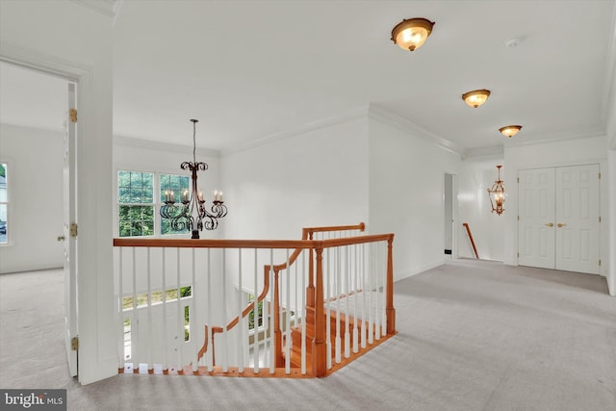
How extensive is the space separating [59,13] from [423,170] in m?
5.46

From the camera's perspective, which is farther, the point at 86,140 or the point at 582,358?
the point at 582,358

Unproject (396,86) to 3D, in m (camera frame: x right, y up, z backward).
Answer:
(1.09, 1.48, -3.58)

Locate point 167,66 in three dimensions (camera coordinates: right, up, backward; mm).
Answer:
(-1491, 1476, -3076)

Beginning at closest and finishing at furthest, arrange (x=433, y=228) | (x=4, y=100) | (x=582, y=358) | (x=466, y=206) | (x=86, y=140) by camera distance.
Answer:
(x=86, y=140)
(x=582, y=358)
(x=4, y=100)
(x=433, y=228)
(x=466, y=206)

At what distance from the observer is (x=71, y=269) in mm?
2016

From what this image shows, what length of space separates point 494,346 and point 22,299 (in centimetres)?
536

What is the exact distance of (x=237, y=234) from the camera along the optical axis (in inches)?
279

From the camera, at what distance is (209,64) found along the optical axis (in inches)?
120

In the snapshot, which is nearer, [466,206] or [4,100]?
[4,100]

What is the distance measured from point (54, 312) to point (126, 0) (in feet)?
10.8

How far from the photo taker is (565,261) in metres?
5.60

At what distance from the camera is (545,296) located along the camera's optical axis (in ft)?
13.0

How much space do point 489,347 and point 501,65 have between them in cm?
278

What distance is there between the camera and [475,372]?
2.14 m

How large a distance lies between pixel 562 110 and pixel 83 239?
613 cm

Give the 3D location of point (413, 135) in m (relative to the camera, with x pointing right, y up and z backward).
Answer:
(1.95, 1.30, -5.36)

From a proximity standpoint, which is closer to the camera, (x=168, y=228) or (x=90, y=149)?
(x=90, y=149)

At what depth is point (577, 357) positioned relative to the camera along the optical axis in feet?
7.72

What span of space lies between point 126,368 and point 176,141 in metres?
5.37

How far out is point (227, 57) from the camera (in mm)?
2893

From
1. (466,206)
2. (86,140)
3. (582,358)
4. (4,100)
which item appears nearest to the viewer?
(86,140)

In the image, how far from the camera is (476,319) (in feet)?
10.4
